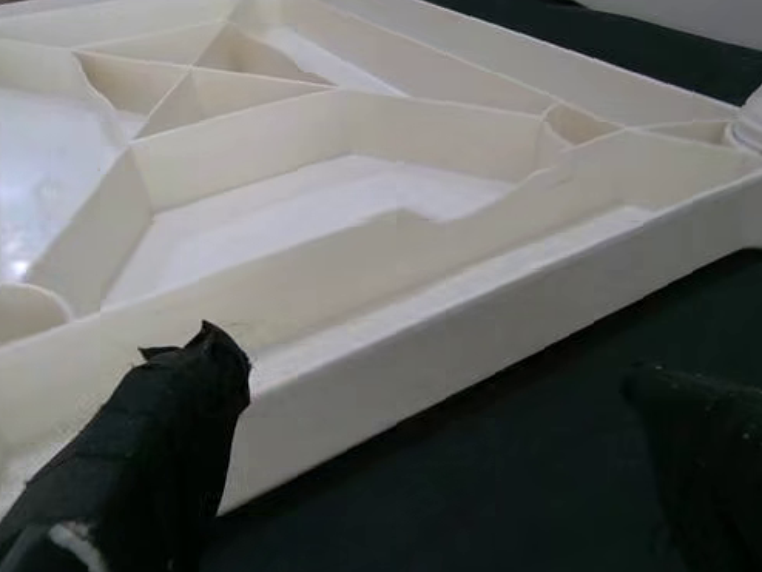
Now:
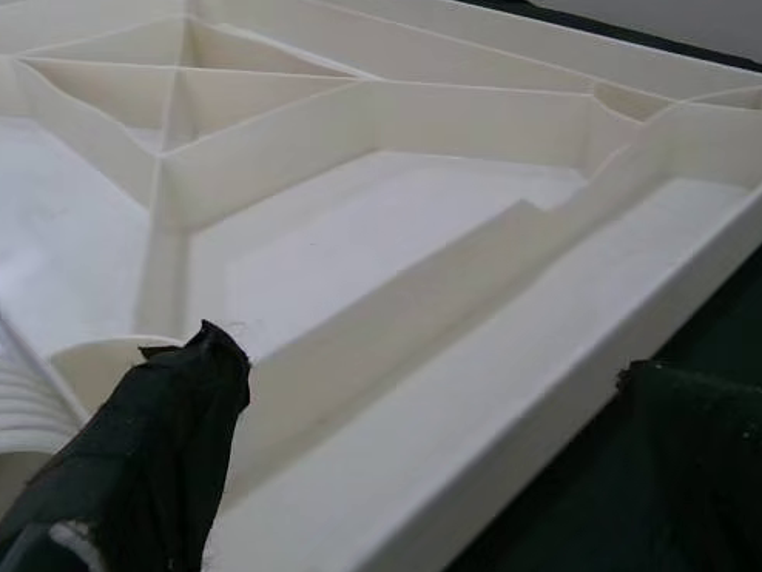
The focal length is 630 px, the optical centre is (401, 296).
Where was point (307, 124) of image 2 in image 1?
[300, 129]
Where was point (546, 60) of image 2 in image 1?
[542, 80]
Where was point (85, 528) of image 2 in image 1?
on the gripper
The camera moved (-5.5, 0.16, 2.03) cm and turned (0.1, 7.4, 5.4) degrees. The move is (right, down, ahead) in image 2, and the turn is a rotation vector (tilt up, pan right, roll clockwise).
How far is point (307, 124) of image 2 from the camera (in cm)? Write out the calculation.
In image 1: (300, 129)
Lens distortion: small
Corrected for the turn = (300, 129) rotated by (-0.1, -7.4, -5.4) degrees = (199, 139)
Disparity in x = 199 − 307 = -108 px
Pixels from centre = 199 − 401 = -202 px
Depth = (focal length × move right − pixels from centre × move ahead) ÷ disparity = (630 × (-5.5) − (-202) × 2.03) ÷ (-108) = (-3465 − (-410.06)) ÷ (-108) = -3054.94 ÷ (-108) = 28.3 cm
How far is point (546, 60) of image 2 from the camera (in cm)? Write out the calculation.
In image 1: (542, 80)
Lens distortion: small
Corrected for the turn = (542, 80) rotated by (-0.1, -7.4, -5.4) degrees = (438, 77)
Disparity in x = 438 − 546 = -108 px
Pixels from centre = 438 − 401 = 37 px
Depth = (focal length × move right − pixels from centre × move ahead) ÷ disparity = (630 × (-5.5) − 37 × 2.03) ÷ (-108) = (-3465 − 75.11) ÷ (-108) = -3540.11 ÷ (-108) = 32.8 cm
